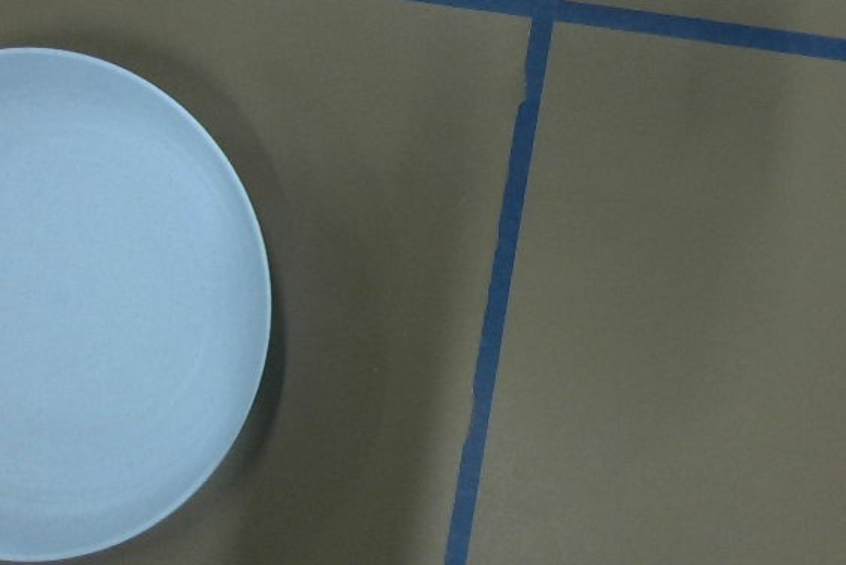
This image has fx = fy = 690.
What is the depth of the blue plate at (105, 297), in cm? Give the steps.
Real size ≈ 20.6 cm
Opposite edges: (135, 75), (135, 535)
Size in pixels = 535 - 75 = 460 px
Distance = focal length × real size / size in pixels = 690 × 20.6 / 460 = 30.9 cm
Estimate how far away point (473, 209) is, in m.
0.323
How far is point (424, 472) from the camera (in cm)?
32.3
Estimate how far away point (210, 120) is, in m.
0.332
